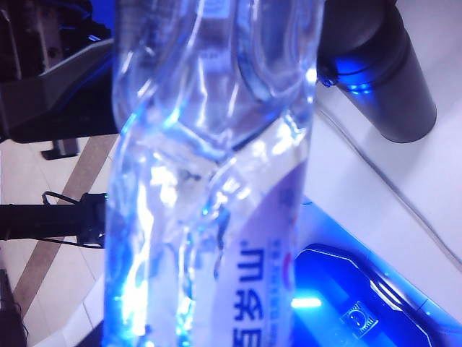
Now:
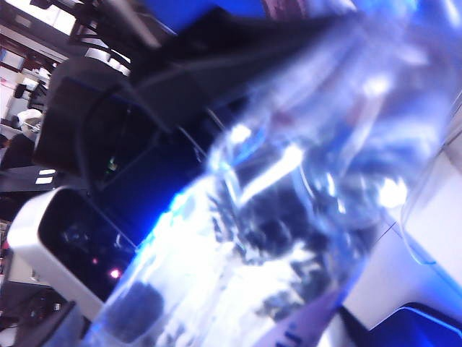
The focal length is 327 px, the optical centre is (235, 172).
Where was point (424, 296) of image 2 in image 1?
[320, 237]
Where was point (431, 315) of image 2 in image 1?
[328, 252]
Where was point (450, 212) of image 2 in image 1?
[317, 154]
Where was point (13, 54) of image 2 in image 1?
out of view
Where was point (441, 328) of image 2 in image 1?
[337, 262]
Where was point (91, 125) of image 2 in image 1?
out of view
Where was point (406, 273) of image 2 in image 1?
[304, 220]
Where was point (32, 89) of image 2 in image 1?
out of view
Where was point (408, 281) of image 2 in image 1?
[306, 227]
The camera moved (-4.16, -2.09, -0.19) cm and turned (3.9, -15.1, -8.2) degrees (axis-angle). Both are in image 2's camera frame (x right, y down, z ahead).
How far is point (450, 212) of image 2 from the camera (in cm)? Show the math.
Same point in image 1: (317, 154)
Lens distortion: small
With the camera's turn undone = (317, 154) rotated by (-3.9, 15.1, 8.2) degrees = (418, 195)
Parallax in x = 418 − 450 = -32 px
Pixels from centre = 418 − 235 = 183 px
Depth = (focal length × move right − pixels from centre × move ahead) ÷ parallax = (327 × (-4.16) − 183 × (-0.19)) ÷ (-32) = (-1360.32 − (-34.77)) ÷ (-32) = -1325.55 ÷ (-32) = 41.4 cm
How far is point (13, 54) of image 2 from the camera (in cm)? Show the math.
Same point in image 1: out of view, so can't triangulate
Depth ≈ 399.9 cm
